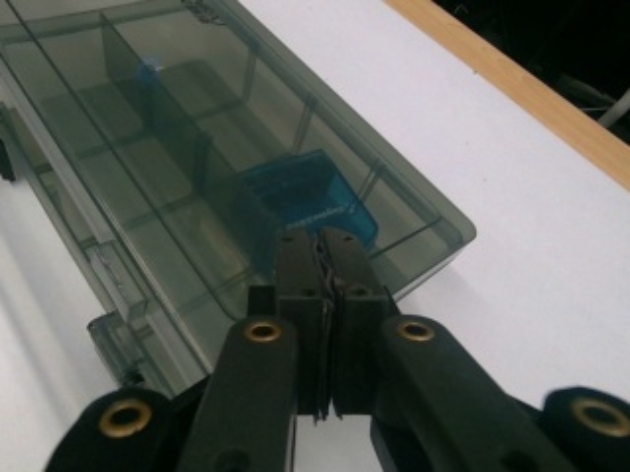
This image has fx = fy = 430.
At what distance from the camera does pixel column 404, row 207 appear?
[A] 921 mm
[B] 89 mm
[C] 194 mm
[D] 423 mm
C
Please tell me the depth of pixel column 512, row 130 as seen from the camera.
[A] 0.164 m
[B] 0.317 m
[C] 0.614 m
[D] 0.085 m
B
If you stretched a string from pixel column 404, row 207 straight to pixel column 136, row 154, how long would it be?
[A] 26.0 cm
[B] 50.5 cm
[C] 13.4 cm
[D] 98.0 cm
C
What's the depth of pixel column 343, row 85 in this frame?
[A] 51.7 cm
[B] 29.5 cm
B
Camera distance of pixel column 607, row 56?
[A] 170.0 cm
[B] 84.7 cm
A
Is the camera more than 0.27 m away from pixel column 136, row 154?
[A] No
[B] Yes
A
